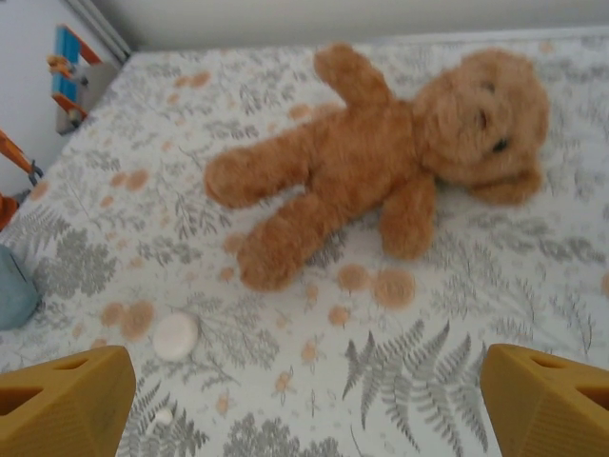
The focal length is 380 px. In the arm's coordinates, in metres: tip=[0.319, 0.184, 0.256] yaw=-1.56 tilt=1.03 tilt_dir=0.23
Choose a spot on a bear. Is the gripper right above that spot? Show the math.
Bear: pixel (381, 162)
Spot straight below the gripper: (416, 421)
Error right in the picture ~ 0.007 m (as if seen from straight overhead; perspective puts the point's pixel left of the landing spot)
Error up in the picture ~ 0.203 m
Picture right, in the arm's axes = (cos(yaw), sin(yaw)) = (cos(-1.56), sin(-1.56)) = (0.011, -1.000)
Picture up, in the arm's axes = (-sin(yaw), cos(yaw)) = (1.000, 0.011)
Move = error right * picture right + error up * picture up = 0.007 * (0.011, -1.000) + 0.203 * (1.000, 0.011) = (0.203, -0.005) m
Goal = tip + move = (0.319, 0.184) + (0.203, -0.005) = (0.522, 0.179) m
Distance to move = sqrt(0.203**2 + (-0.005)**2) = 0.203 m
Lined up (within 0.02 m)? 0.203 >= 0.02, so no
